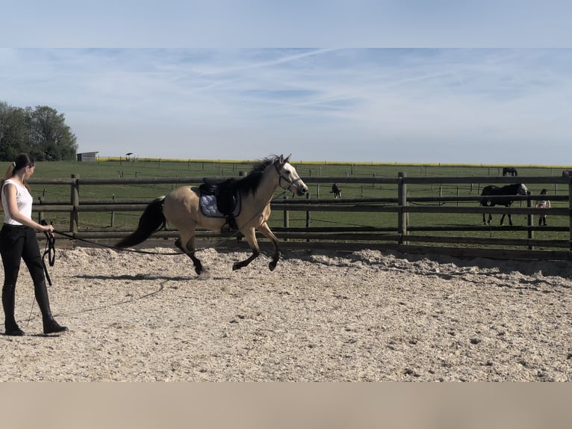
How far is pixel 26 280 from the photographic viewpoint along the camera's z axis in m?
8.53

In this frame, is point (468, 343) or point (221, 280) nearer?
point (468, 343)

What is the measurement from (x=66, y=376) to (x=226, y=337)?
153cm

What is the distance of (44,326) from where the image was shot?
534 centimetres

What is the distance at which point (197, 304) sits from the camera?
22.5ft

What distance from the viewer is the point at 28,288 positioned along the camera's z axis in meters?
8.01

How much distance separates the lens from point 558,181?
373 inches

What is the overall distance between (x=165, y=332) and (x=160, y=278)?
321 cm

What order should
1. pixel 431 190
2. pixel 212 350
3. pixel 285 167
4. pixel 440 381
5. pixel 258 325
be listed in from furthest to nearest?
pixel 431 190 > pixel 285 167 > pixel 258 325 > pixel 212 350 > pixel 440 381

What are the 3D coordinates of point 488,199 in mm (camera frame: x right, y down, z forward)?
(4537, -343, 13211)

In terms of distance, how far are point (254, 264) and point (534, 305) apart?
452cm

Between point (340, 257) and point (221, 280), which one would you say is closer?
point (221, 280)

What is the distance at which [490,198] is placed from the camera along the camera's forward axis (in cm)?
1163

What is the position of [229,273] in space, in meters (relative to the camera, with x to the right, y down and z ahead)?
(-0.86, 0.90, 8.98)

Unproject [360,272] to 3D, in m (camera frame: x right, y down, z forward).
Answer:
(1.13, 0.88, 8.98)

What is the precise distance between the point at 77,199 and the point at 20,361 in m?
6.95

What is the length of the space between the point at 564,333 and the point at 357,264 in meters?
4.36

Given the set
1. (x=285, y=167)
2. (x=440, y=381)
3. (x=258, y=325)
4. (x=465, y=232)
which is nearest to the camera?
(x=440, y=381)

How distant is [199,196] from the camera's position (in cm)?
873

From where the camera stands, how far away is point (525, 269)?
8.90 m

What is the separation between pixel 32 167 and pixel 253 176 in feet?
12.5

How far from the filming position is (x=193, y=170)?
5722 centimetres
